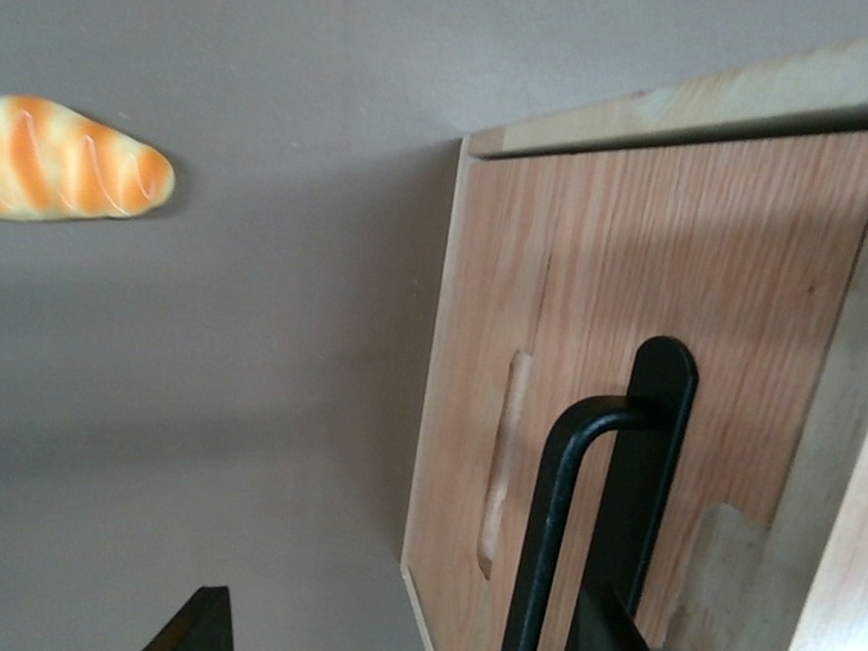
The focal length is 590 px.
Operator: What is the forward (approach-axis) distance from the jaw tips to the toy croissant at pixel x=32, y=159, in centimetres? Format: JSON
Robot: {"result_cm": 17.1}
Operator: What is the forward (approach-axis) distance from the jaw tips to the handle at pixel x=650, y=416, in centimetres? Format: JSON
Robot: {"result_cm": 2.0}
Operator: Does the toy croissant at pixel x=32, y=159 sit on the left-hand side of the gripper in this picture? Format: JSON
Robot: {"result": true}
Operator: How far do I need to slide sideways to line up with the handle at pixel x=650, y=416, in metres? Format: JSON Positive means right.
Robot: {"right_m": 0.073}
